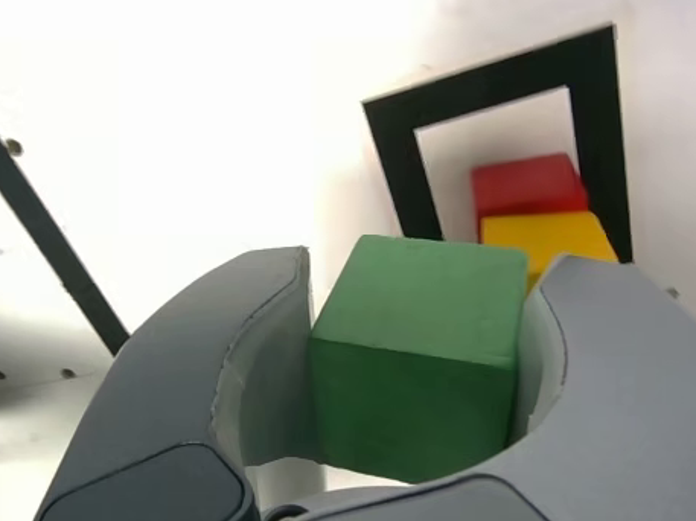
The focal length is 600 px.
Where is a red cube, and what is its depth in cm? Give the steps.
Pixel: (542, 185)
Edges: (475, 203), (578, 175)
Apparent size = √((578 - 475)² + (203 - 175)²) = 107 px
Physical size ≈ 4.2 cm
Depth = focal length · physical size / apparent size = 600 · 4.2 / 107 = 23.6 cm
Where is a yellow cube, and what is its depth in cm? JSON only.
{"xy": [573, 232], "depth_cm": 20.6}
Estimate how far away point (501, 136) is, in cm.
24.8
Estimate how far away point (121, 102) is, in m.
0.266
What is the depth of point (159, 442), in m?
0.076
